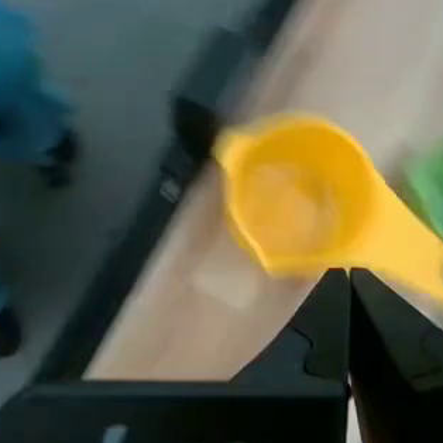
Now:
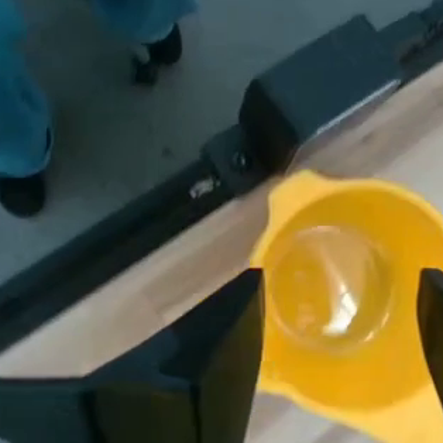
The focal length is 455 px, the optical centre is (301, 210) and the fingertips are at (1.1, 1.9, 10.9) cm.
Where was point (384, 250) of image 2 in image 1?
[308, 166]
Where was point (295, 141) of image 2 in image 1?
[217, 119]
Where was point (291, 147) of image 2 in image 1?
[216, 130]
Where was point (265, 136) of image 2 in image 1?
[196, 132]
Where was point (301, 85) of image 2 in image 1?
[205, 85]
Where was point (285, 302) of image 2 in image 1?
[266, 236]
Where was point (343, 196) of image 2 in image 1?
[267, 142]
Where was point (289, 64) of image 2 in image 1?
[194, 77]
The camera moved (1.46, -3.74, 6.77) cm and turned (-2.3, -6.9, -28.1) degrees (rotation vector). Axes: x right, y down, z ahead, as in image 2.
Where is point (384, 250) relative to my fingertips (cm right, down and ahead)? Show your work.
Match in image 1: (308, 166)
Lens distortion: small
Corrected for the turn = (308, 166) rotated by (2.3, 6.9, 28.1) degrees = (386, 170)
Parallax in y = 170 − 250 = -80 px
Pixels from centre = 170 − 210 = -40 px
Depth = (focal length × move down − pixels from centre × move ahead) / parallax = (455 × (-3.74) − (-40) × 6.77) / (-80) = (-1701.7 − (-270.8)) / (-80) = -1430.9 / (-80) = 17.9 cm
Right of the camera = (x − centre x) × depth / focal length = (384 − 301) × 17.9 / 455 = 3.3 cm
Down from the camera = (y − centre y) × depth / focal length = (250 − 210) × 17.9 / 455 = 1.6 cm
From the fingertips = (right, down, depth) − fingertips = (3.3, 1.6, 17.9) − (1.1, 1.9, 10.9) = (2.2, -0.3, 7.0) cm
Between the fingers? no
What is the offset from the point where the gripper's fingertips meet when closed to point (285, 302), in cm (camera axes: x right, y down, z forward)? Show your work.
Match in image 1: (266, 236)
Lens distortion: small
Corrected for the turn = (266, 236) rotated by (2.3, 6.9, 28.1) degrees = (315, 212)
Parallax in y = 212 − 302 = -90 px
Pixels from centre = 212 − 210 = 2 px
Depth = (focal length × move down − pixels from centre × move ahead) / parallax = (455 × (-3.74) − 2 × 6.77) / (-90) = (-1701.7 − 13.54) / (-90) = -1715.24 / (-90) = 19.1 cm
Right of the camera = (x − centre x) × depth / focal length = (285 − 301) × 19.1 / 455 = -0.7 cm
Down from the camera = (y − centre y) × depth / focal length = (302 − 210) × 19.1 / 455 = 3.9 cm
From the fingertips = (right, down, depth) − fingertips = (-0.7, 3.9, 19.1) − (1.1, 1.9, 10.9) = (-1.8, 2.0, 8.2) cm
Between the fingers? no
